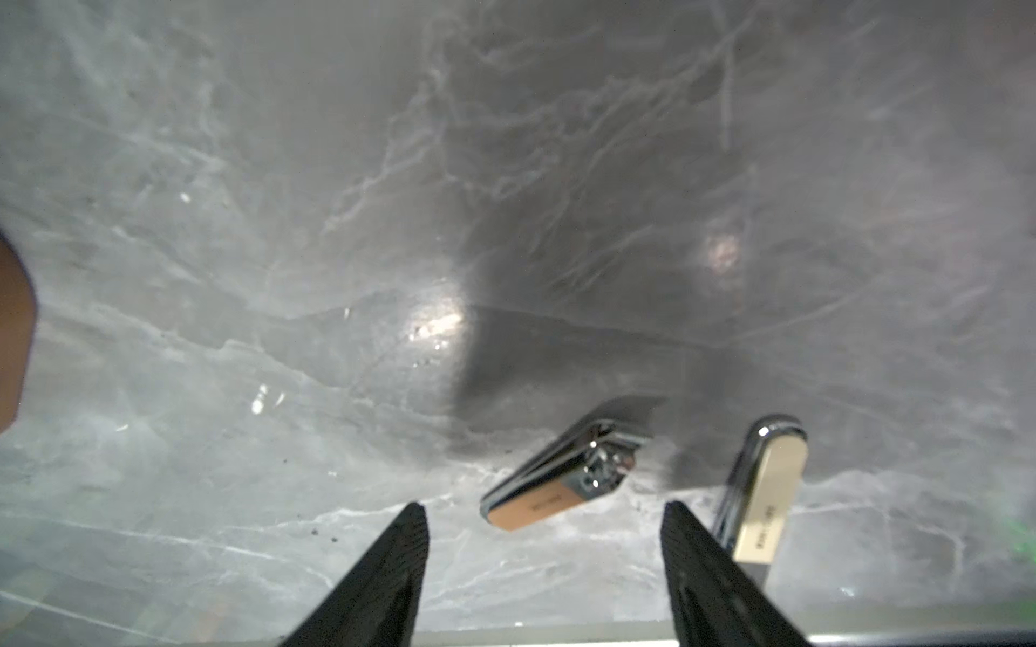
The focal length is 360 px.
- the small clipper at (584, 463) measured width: 1.9 cm
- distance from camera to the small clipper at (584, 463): 10.0 cm
